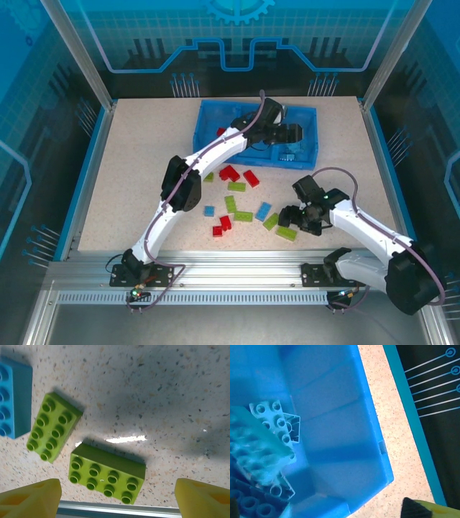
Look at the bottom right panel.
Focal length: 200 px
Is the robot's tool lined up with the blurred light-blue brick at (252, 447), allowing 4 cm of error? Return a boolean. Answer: False
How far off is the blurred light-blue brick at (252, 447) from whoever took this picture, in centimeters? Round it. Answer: Close to 16 cm.
